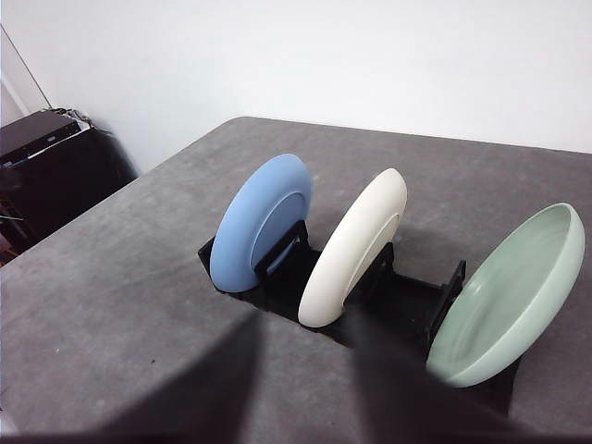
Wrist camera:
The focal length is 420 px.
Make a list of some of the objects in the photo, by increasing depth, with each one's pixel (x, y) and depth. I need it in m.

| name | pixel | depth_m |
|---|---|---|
| white plate | [372, 221] | 0.398 |
| green plate | [522, 286] | 0.417 |
| blue plate | [277, 195] | 0.491 |
| black dish rack | [413, 309] | 0.506 |

